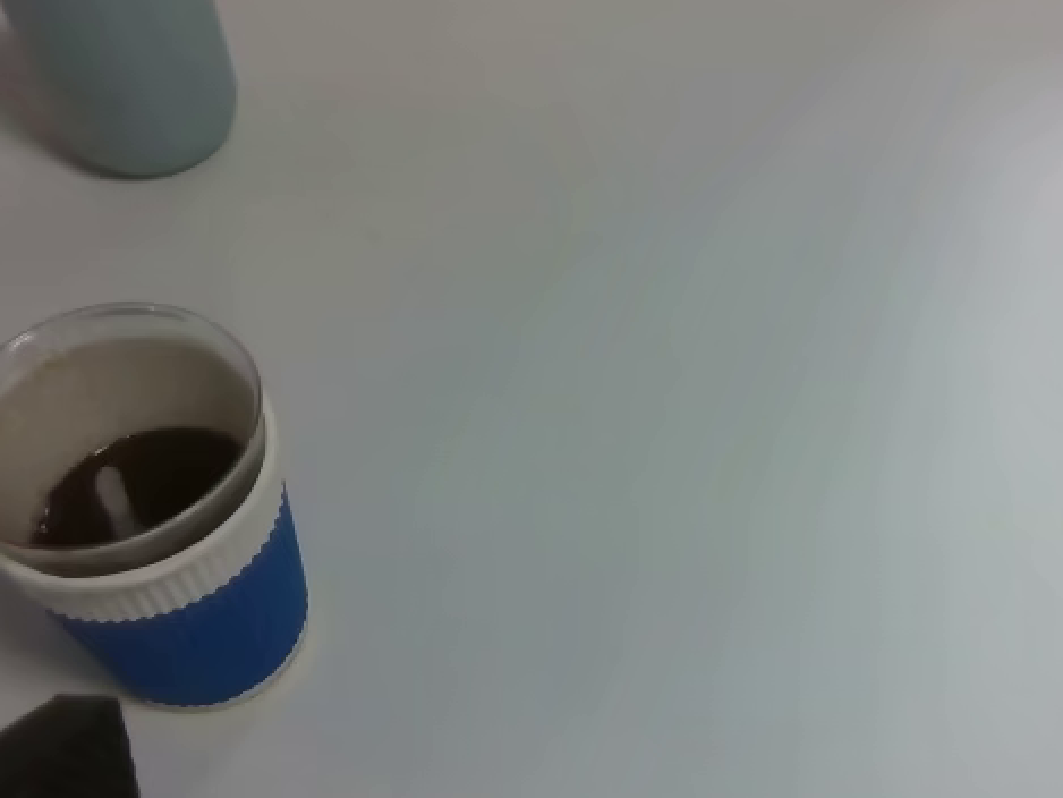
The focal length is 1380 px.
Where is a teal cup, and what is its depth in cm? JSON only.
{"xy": [107, 3], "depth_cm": 44.2}
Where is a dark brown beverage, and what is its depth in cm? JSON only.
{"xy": [164, 472], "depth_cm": 33.7}
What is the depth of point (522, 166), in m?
0.52
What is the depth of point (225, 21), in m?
0.57
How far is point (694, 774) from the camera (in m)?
0.37
